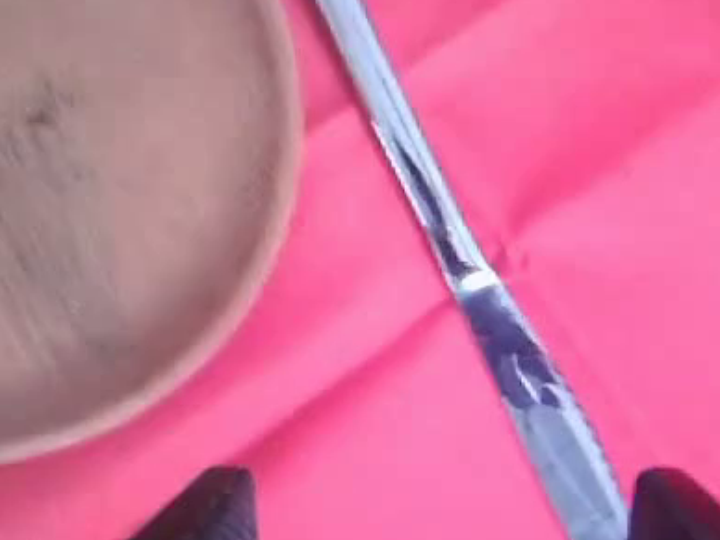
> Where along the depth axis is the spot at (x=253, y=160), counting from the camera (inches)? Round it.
about 8 inches
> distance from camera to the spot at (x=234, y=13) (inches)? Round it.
about 8 inches
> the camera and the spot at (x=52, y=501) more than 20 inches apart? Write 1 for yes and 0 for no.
0
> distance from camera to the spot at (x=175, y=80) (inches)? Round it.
about 8 inches
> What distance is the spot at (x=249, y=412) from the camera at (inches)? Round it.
about 9 inches
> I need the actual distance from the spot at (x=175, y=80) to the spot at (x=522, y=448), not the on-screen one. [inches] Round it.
about 5 inches
